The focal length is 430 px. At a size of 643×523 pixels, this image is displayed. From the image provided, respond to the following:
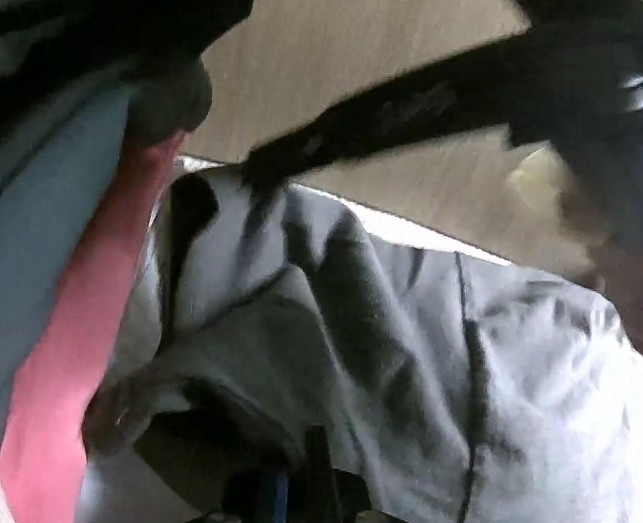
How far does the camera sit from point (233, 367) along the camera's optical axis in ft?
0.49

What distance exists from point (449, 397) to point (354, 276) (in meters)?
0.08

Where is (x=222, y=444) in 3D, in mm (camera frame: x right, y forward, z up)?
(-35, 138, -64)

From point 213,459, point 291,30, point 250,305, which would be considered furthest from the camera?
point 291,30

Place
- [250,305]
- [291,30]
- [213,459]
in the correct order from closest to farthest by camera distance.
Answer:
1. [213,459]
2. [250,305]
3. [291,30]

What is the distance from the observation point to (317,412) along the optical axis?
151mm

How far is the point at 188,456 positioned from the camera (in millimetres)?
132

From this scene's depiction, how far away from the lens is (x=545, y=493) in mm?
162

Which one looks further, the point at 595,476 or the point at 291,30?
the point at 291,30

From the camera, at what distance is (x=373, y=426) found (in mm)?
168

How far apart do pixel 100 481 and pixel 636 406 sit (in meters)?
0.32

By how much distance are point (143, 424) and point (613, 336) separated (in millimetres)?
324

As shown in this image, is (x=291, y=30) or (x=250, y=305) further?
(x=291, y=30)

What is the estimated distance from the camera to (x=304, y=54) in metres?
0.27

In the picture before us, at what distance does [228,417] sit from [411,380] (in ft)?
0.29

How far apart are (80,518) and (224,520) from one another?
77 millimetres

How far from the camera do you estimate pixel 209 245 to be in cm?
19.2

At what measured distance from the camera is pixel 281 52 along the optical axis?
273mm

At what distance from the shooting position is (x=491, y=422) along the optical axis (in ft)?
0.59

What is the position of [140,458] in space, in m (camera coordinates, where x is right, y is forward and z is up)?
(-0.063, 0.126, -0.067)

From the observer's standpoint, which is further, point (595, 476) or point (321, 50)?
point (321, 50)

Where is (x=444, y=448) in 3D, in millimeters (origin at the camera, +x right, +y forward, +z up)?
(55, 166, -79)

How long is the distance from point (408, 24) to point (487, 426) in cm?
25.4
